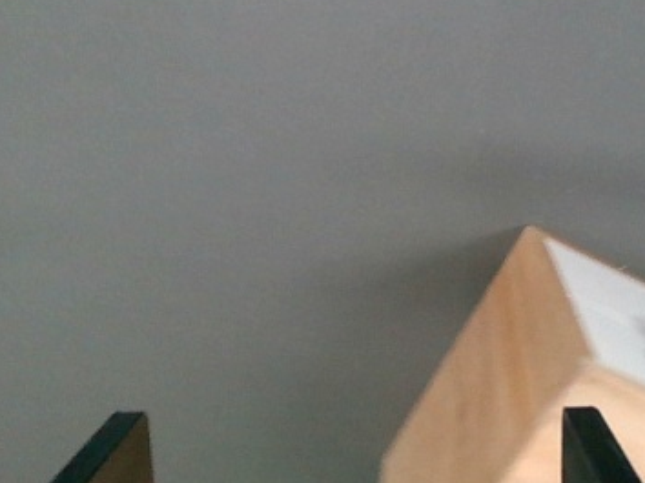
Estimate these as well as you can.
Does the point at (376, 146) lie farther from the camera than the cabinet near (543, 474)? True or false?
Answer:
true
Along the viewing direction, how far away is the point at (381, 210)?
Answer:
about 56.6 cm
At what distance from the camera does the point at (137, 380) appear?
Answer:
about 65.7 cm
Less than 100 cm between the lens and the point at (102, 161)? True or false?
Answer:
true
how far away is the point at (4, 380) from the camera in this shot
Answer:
about 67.6 cm
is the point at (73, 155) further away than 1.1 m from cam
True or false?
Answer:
false
